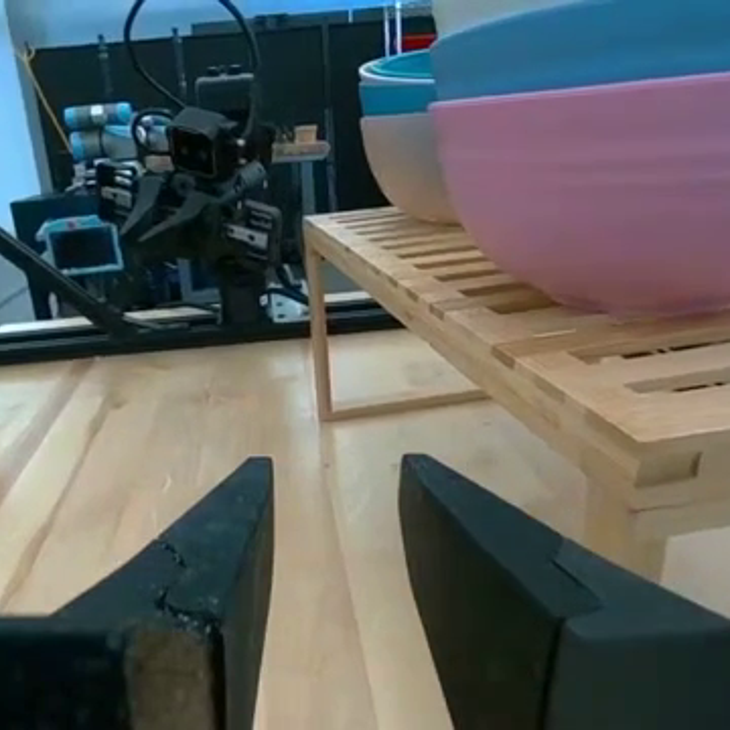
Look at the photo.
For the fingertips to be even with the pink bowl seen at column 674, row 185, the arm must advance 4.1 inches.
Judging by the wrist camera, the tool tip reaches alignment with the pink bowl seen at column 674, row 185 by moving up.
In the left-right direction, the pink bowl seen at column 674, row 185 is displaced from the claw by 4.3 inches to the right.
